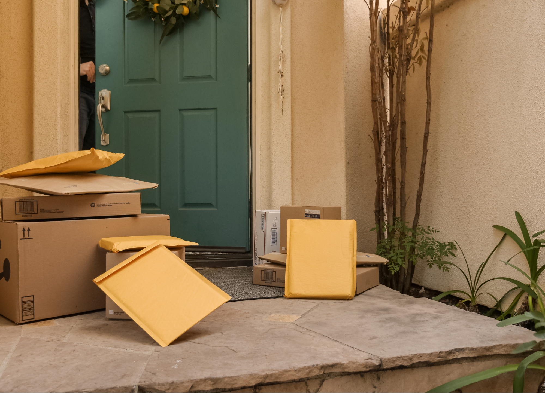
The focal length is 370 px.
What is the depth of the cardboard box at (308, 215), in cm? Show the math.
Opposite edges: (280, 218), (340, 218)
Physical size ~ 30.9 cm
Size in pixels = 340 - 280 = 60 px
Depth = focal length * physical size / size in pixels = 370 * 30.9 / 60 = 190.6 cm
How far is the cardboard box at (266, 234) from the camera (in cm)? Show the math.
Opposite edges: (265, 210), (263, 263)
Physical size ~ 29.8 cm
Size in pixels = sqrt((265 - 263)**2 + (263 - 210)**2) = 53 px
Depth = focal length * physical size / size in pixels = 370 * 29.8 / 53 = 208.0 cm
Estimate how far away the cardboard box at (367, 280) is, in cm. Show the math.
Opposite edges: (356, 267), (356, 294)
Physical size ~ 12.6 cm
Size in pixels = 294 - 267 = 27 px
Depth = focal length * physical size / size in pixels = 370 * 12.6 / 27 = 172.7 cm
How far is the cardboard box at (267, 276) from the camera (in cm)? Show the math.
Opposite edges: (253, 274), (285, 274)
Physical size ~ 15.3 cm
Size in pixels = 285 - 253 = 32 px
Depth = focal length * physical size / size in pixels = 370 * 15.3 / 32 = 176.9 cm
